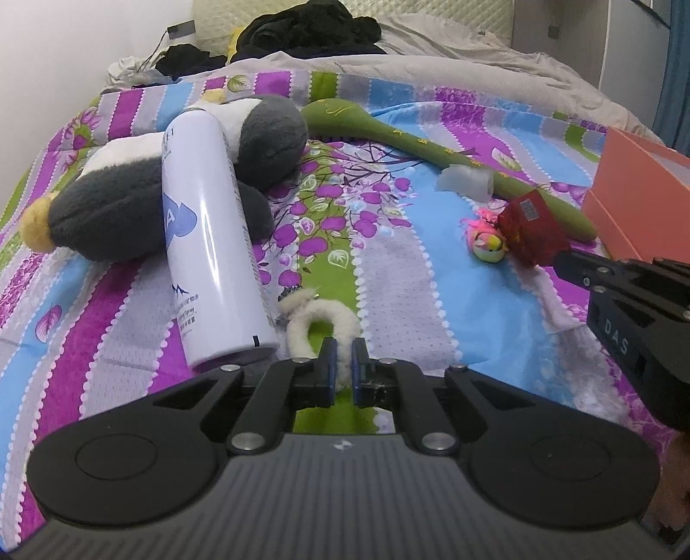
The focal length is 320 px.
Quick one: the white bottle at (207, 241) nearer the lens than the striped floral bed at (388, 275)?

yes

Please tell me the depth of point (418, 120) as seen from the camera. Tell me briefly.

About 47.2 centimetres from the camera.

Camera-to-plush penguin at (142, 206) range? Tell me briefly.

Close to 22.2 centimetres.

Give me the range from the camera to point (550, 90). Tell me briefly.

Approximately 50.6 centimetres.

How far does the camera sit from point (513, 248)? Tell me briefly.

24.5 centimetres or so.

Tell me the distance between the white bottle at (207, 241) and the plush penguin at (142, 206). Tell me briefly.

It comes to 9.4 centimetres.

